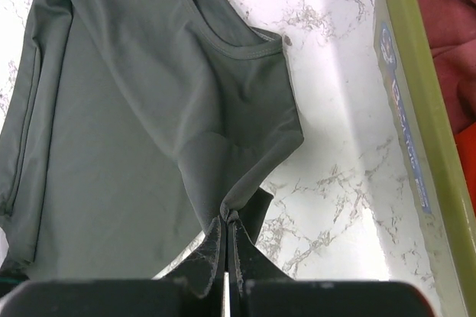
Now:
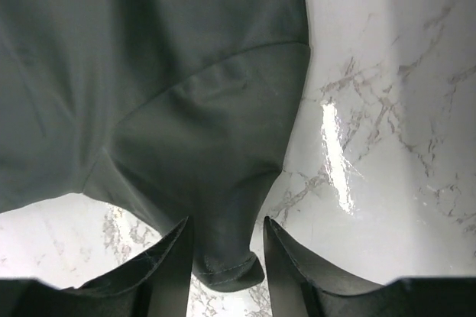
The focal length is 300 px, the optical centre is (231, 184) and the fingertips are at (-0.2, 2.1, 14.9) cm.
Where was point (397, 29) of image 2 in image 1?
[361, 149]
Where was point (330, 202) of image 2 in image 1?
[328, 259]
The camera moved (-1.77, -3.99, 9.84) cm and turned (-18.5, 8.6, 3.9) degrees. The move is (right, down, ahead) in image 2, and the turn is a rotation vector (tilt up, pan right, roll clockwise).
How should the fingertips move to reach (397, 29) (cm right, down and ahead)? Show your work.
Same point in image 1: (361, 149)
Lens distortion: small
Without the rotation = (361, 149) rotated by (18.5, -8.6, -3.9) degrees = (314, 40)
Shift in x = 314 - 397 = -83 px
Pixels from centre = 314 - 231 = 83 px
Depth = (focal length · move right - pixels from centre · move ahead) / shift = (300 · (-1.77) - 83 · 9.84) / (-83) = (-531 - 816.72) / (-83) = -1347.72 / (-83) = 16.2 cm
Right of the camera ≈ 9.1 cm
Down from the camera ≈ -8.4 cm
From the fingertips = (right, down, depth) - fingertips = (9.1, -8.4, 16.2) - (-0.2, 2.1, 14.9) = (9.3, -10.5, 1.3) cm
Would closing now pinch that exact spot? no
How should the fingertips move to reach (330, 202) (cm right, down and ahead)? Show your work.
Same point in image 1: (328, 259)
Lens distortion: small
Without the rotation = (328, 259) rotated by (18.5, -8.6, -3.9) degrees = (280, 155)
Shift in x = 280 - 330 = -50 px
Pixels from centre = 280 - 231 = 49 px
Depth = (focal length · move right - pixels from centre · move ahead) / shift = (300 · (-1.77) - 49 · 9.84) / (-50) = (-531 - 482.16) / (-50) = -1013.16 / (-50) = 20.3 cm
Right of the camera = (x - centre x) · depth / focal length = (330 - 231) · 20.3 / 300 = 6.7 cm
Down from the camera = (y - centre y) · depth / focal length = (202 - 184) · 20.3 / 300 = 1.2 cm
From the fingertips = (right, down, depth) - fingertips = (6.7, 1.2, 20.3) - (-0.2, 2.1, 14.9) = (6.9, -0.9, 5.4) cm
Would closing now pinch that exact spot? no
